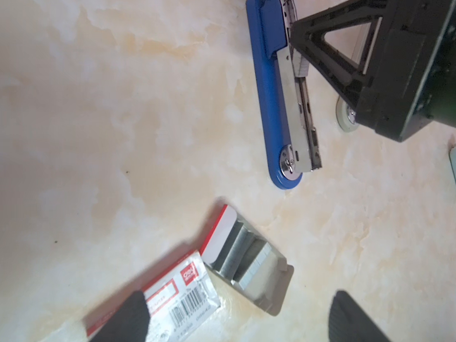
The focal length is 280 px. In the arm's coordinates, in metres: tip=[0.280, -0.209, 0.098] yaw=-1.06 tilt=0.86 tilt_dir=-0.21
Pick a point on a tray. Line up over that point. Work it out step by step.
Tray: at (249, 265)
Where the gripper would land: (141, 257)
Gap right in the picture ~ 0.074 m
Gap up in the picture ~ -0.013 m
Picture right, in the arm's axes = (cos(yaw), sin(yaw)) = (cos(-1.06), sin(-1.06)) = (0.489, -0.872)
Picture up, in the arm's axes = (-sin(yaw), cos(yaw)) = (0.872, 0.489)
Move = gap right * picture right + gap up * picture up = 0.074 * (0.489, -0.872) + (-0.013) * (0.872, 0.489) = (0.025, -0.071) m
New position = tip + move = (0.280, -0.209) + (0.025, -0.071) = (0.305, -0.280) m
Length of the move = sqrt(0.025**2 + (-0.071)**2) = 0.075 m
Lined up to begin with (within 0.02 m)? 0.075 >= 0.02, so no
